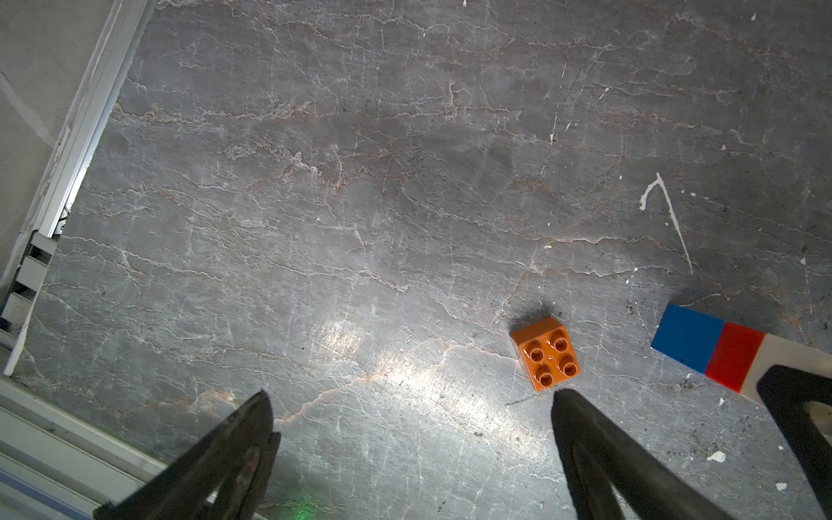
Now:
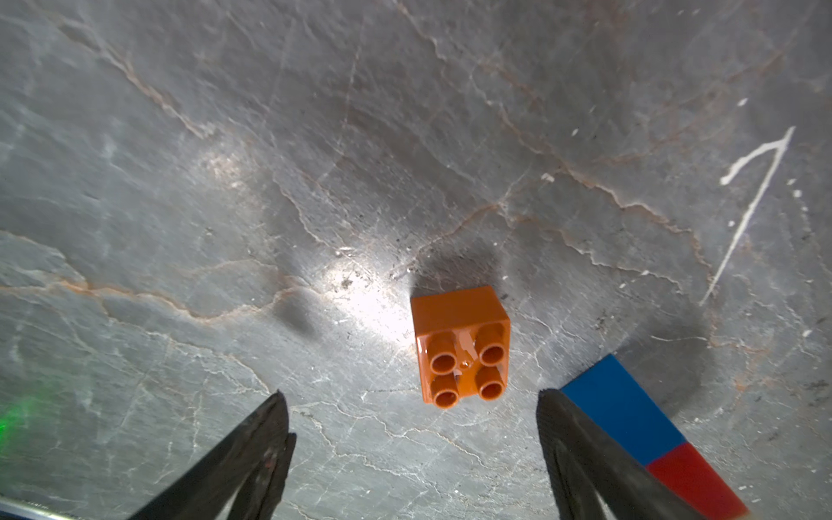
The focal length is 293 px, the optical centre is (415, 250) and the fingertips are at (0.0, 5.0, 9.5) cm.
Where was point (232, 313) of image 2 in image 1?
[427, 371]
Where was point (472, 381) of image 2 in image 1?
[559, 362]
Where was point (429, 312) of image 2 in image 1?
[521, 334]
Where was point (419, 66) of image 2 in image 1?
[473, 231]
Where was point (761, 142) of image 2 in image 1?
[646, 185]
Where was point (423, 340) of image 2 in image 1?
[522, 347]
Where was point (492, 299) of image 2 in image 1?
[551, 315]
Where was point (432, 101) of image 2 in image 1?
[483, 241]
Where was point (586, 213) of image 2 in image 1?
[577, 253]
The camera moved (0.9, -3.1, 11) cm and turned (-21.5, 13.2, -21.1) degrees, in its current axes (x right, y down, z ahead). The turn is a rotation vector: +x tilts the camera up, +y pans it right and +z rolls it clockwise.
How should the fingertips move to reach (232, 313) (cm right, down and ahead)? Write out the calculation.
In image 1: (427, 371)
Lens distortion: small
Without the rotation = (427, 371) rotated by (21.5, -13.2, 21.1) degrees = (338, 243)
Disparity in x = 338 − 232 = 106 px
Pixels from centre = 338 − 415 = -77 px
Depth = (focal length × move right − pixels from centre × move ahead) / disparity = (293 × 0.9 − (-77) × 11) / 106 = (263.7 − (-847)) / 106 = 1110.7 / 106 = 10.5 cm
Right of the camera ≈ -6.6 cm
Down from the camera ≈ 2.1 cm
Offset = (right, down, depth) − fingertips = (-6.6, 2.1, 10.5) − (0.0, 5.0, 9.5) = (-6.6, -2.9, 1.0) cm
Would closing now pinch that exact spot? no
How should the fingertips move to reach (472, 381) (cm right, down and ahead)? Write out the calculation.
In image 1: (559, 362)
Lens distortion: small
Without the rotation = (559, 362) rotated by (21.5, -13.2, 21.1) degrees = (452, 271)
Disparity in y = 271 − 381 = -110 px
Pixels from centre = 271 − 250 = 21 px
Depth = (focal length × move down − pixels from centre × move ahead) / disparity = (293 × (-3.1) − 21 × 11) / (-110) = (-908.3 − 231) / (-110) = -1139.3 / (-110) = 10.4 cm
Right of the camera ≈ 2.0 cm
Down from the camera ≈ 4.4 cm
Offset = (right, down, depth) − fingertips = (2.0, 4.4, 10.4) − (0.0, 5.0, 9.5) = (2.0, -0.6, 0.9) cm
Would closing now pinch that exact spot? maybe
